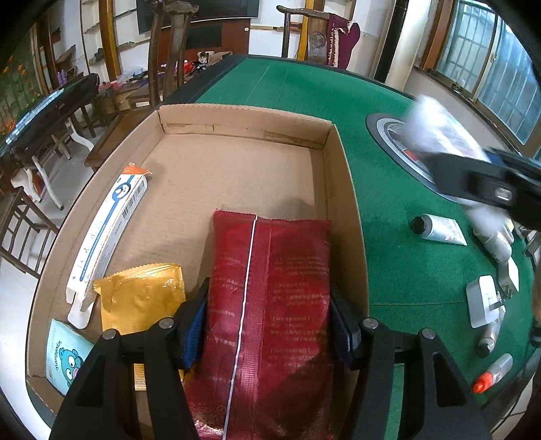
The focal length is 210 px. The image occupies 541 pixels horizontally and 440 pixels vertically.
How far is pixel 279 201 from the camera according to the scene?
0.171 m

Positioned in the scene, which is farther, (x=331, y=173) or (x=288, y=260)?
(x=331, y=173)

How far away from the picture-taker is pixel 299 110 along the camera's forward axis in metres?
0.279

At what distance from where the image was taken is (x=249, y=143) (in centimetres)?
21.1

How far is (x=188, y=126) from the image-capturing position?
20.8cm

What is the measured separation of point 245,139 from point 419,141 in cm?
18.2

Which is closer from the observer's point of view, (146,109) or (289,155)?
(289,155)

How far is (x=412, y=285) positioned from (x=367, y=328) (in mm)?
107

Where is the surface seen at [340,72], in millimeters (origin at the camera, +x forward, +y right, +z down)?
(481, 218, -477)

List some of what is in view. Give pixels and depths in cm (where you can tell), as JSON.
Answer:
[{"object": "white toothpaste carton", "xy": [108, 230], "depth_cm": 12.0}, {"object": "white bottle", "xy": [494, 240]}, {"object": "small orange-capped bottle", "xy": [492, 372]}, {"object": "white tube", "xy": [440, 228], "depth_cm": 15.3}, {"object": "small white box", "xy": [484, 301]}, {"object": "small blue bear packet", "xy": [64, 355]}]

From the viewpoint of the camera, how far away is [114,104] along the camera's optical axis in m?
1.416

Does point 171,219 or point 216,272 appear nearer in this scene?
point 216,272

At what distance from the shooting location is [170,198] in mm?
162

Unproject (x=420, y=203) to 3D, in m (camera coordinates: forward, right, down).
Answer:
(0.196, 0.176, -0.029)

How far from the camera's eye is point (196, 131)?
21.4cm

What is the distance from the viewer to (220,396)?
0.066 metres

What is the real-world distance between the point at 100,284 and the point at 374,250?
206 mm

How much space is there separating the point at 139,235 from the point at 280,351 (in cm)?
13.2
